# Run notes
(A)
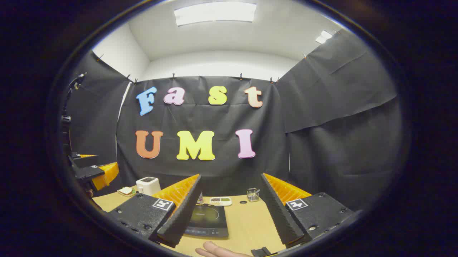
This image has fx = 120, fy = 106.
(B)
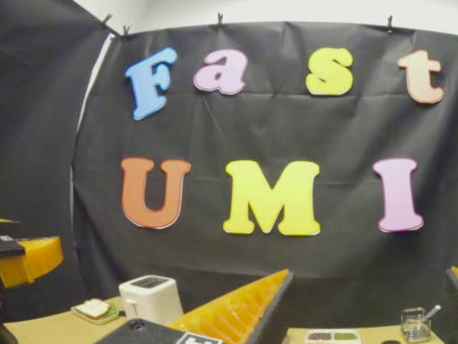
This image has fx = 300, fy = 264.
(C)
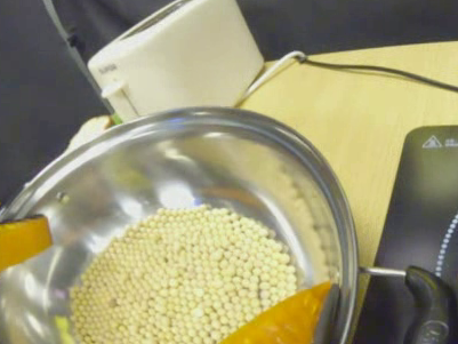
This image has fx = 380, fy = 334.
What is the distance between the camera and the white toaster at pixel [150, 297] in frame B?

The white toaster at pixel [150, 297] in frame B sits about 0.812 m away.

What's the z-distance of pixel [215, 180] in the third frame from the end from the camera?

Around 0.960 m.

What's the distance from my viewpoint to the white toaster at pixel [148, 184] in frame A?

Roughly 0.590 m from the viewpoint.

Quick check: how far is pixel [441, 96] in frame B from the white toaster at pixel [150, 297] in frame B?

I get 1.369 m.

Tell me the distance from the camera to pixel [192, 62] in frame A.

Around 1.827 m.

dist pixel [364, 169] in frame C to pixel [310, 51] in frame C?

Approximately 0.429 m.

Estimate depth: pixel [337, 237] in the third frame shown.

About 0.150 m from the camera.

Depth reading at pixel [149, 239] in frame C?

0.283 m.

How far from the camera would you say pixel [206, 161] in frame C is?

Maybe 0.264 m.

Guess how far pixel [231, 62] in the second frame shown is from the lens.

Estimated at 1.290 m.

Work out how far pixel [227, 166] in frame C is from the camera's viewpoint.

0.253 m, roughly.

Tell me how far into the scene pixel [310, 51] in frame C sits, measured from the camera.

Looks like 0.642 m.

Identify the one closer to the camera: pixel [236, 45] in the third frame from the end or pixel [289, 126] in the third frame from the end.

Pixel [289, 126] in the third frame from the end is closer to the camera.

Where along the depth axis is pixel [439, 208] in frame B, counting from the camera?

Close to 0.839 m.

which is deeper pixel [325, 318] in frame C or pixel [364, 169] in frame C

Pixel [364, 169] in frame C, I'd say.

